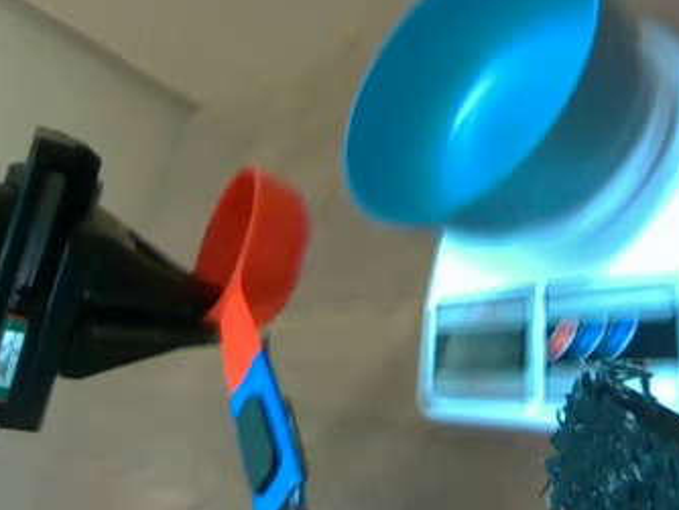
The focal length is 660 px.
does the gripper need to shift left to line up with the blue bowl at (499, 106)
Write 1 for yes and 0 for no.
=> 0
How much more must the gripper move forward for its fingers to be level with the blue bowl? Measure in mm.
=> 298 mm
How much space is there between your fingertips and the white scale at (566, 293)? Measure in mm.
=> 270 mm
How big is the gap between the gripper tips and the orange scoop? Measure in mm.
=> 128 mm
